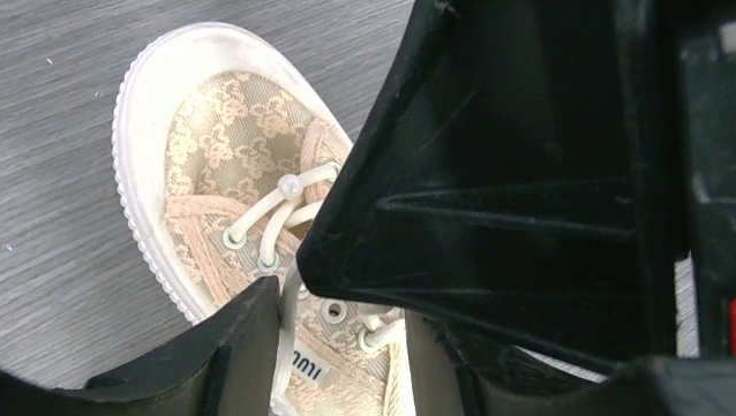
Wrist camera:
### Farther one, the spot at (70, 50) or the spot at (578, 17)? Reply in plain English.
Looks like the spot at (70, 50).

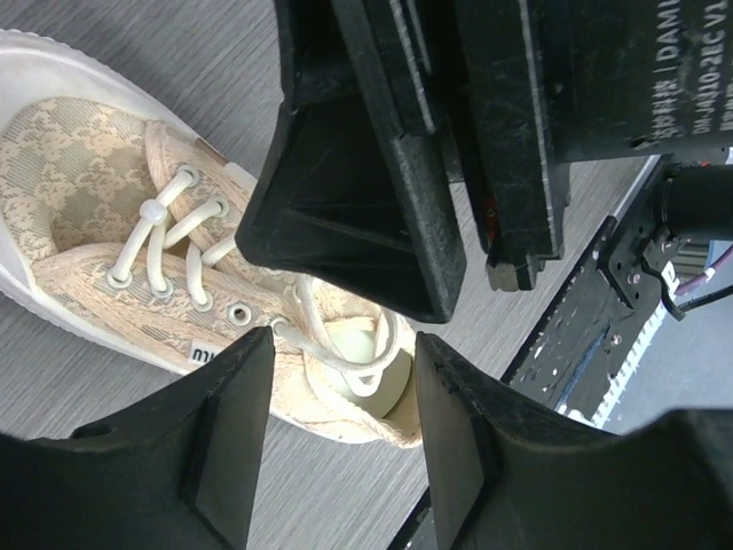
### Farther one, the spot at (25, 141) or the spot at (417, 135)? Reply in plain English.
Looks like the spot at (25, 141).

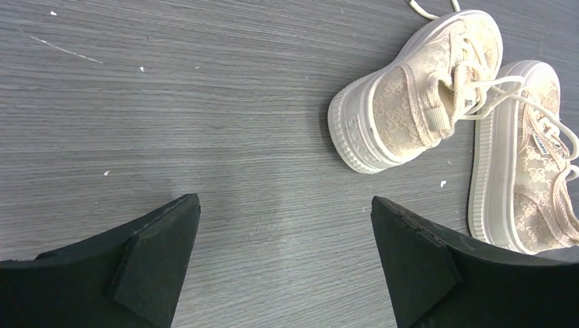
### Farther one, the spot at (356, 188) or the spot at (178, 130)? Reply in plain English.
Looks like the spot at (356, 188).

